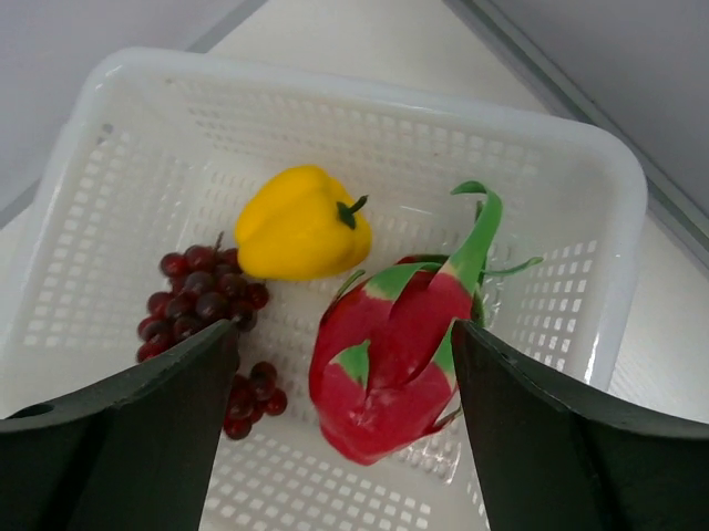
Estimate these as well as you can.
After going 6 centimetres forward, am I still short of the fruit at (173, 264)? yes
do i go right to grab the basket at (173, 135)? no
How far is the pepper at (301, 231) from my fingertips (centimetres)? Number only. 13.1
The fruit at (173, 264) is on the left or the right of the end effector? left
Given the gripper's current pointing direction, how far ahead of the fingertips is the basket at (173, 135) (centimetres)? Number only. 21.6
